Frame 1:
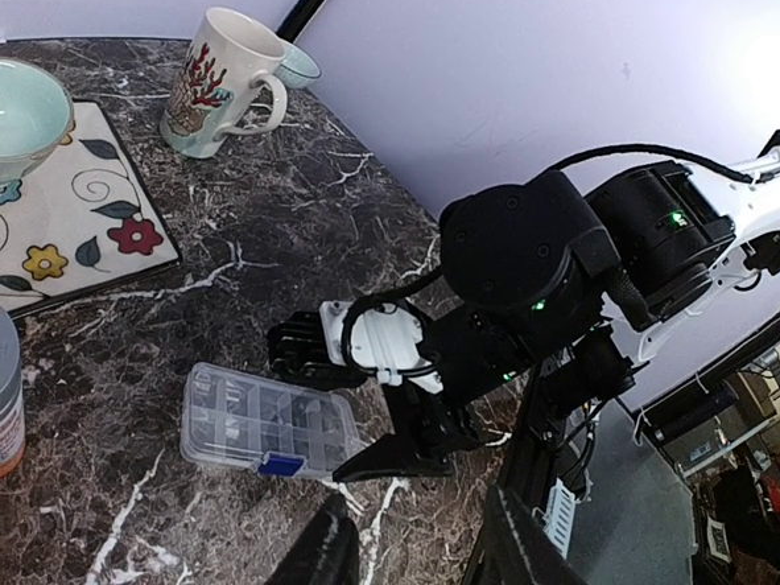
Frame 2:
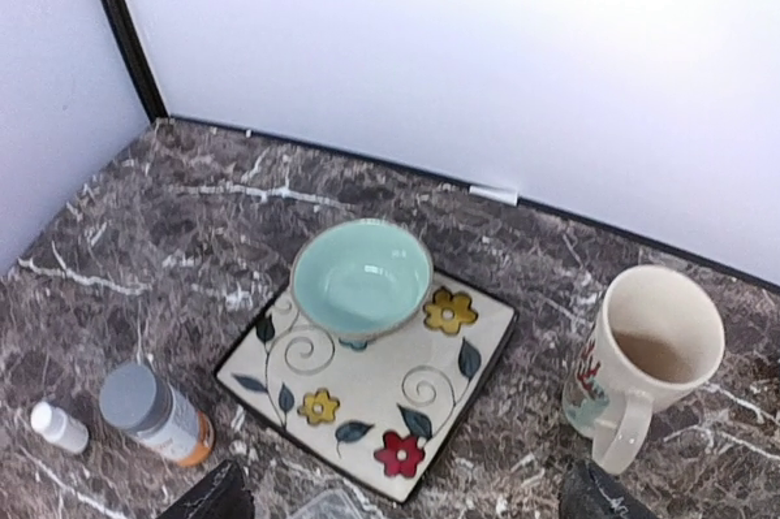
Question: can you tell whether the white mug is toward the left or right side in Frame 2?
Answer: right

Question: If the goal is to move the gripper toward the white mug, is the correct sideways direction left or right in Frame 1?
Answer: left

